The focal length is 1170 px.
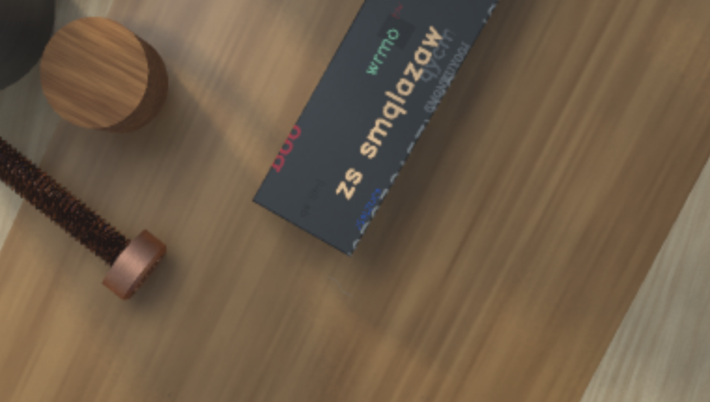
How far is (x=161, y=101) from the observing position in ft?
1.66

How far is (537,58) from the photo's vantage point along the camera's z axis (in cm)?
51.5

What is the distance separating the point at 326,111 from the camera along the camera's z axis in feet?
1.57

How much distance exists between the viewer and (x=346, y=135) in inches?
18.83
